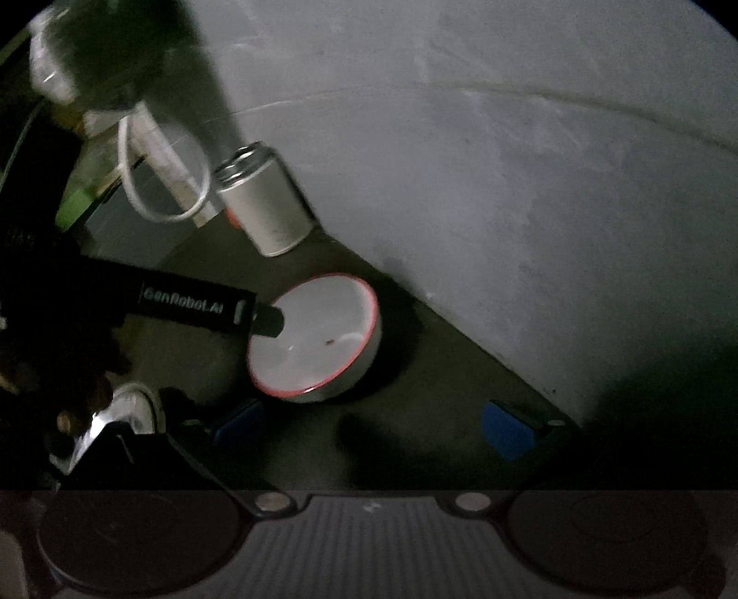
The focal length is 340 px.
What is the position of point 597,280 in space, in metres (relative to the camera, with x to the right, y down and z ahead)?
(0.066, -0.011, 0.088)

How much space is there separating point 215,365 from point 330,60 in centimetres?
24.2

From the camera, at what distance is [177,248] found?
49.2cm

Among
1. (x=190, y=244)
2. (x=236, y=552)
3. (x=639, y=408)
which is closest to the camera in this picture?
(x=236, y=552)

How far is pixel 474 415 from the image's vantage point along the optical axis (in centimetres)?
16.7

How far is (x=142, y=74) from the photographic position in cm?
27.6

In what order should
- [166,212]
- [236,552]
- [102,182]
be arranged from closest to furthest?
[236,552] → [166,212] → [102,182]

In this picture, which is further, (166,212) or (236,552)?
(166,212)

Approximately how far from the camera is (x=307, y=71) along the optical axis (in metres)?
0.14

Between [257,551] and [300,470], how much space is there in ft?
0.50

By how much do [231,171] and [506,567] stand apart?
0.33 metres

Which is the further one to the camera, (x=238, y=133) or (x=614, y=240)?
(x=238, y=133)

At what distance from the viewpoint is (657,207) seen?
55mm

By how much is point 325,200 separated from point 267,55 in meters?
0.13

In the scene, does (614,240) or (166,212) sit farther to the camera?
(166,212)

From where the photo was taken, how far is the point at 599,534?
0.04 meters

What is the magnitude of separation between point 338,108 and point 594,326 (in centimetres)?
14.6

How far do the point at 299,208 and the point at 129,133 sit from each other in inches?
18.34

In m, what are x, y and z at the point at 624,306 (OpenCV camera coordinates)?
(0.073, -0.003, 0.083)

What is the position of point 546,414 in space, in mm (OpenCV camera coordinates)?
(85, 49, 153)

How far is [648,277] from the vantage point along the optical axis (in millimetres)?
69

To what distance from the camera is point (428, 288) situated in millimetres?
215

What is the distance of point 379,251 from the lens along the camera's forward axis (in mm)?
247
